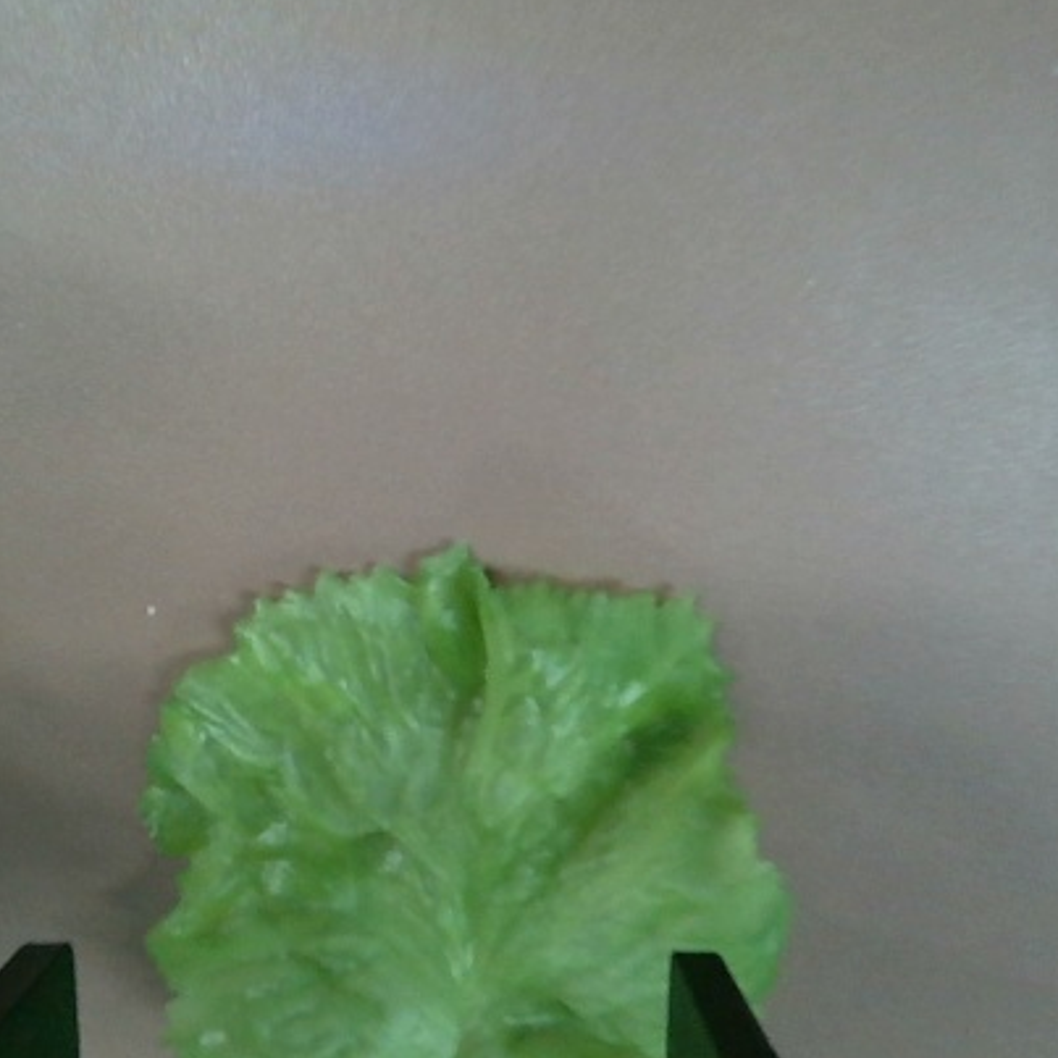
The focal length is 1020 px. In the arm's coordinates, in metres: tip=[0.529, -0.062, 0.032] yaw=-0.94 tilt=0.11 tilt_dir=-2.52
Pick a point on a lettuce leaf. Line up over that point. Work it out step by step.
Lettuce leaf: at (455, 862)
Where the gripper would land: (388, 891)
Error right in the image ≈ 0.013 m
Error up in the image ≈ 0.006 m
Image right, in the arm's axes = (cos(yaw), sin(yaw)) = (cos(-0.94), sin(-0.94)) = (0.590, -0.808)
Image up, in the arm's axes = (-sin(yaw), cos(yaw)) = (0.808, 0.590)
Move = error right * image right + error up * image up = 0.013 * (0.590, -0.808) + 0.006 * (0.808, 0.590) = (0.013, -0.007) m
Goal = tip + move = (0.529, -0.062) + (0.013, -0.007) = (0.542, -0.069) m
Length of the move = sqrt(0.013^2 + (-0.007)^2) = 0.015 m
Lined up before moving (within 0.02 m)? 0.015 < 0.02, so yes
